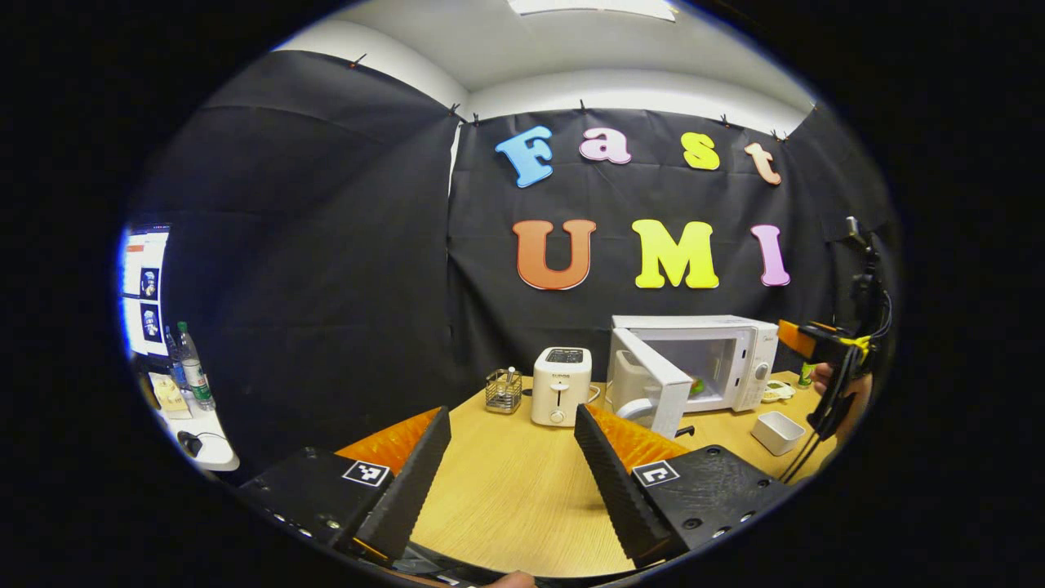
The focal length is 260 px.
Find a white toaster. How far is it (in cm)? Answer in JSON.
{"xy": [564, 362], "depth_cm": 51.5}
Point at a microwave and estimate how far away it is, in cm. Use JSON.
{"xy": [683, 376], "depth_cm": 18.4}
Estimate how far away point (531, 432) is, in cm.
44.6
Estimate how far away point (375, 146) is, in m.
0.656
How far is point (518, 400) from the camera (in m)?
0.567
